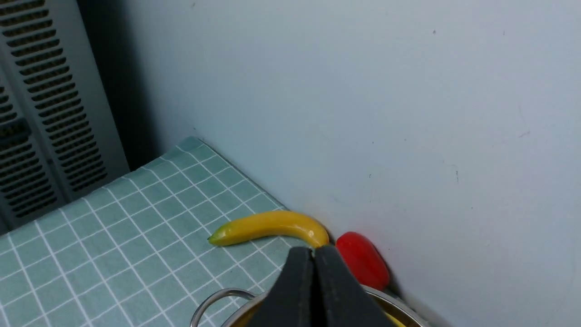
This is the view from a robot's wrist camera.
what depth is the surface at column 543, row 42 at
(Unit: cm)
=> approximately 28 cm
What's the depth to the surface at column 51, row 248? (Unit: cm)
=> approximately 70 cm
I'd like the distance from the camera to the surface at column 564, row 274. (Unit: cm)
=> approximately 36 cm
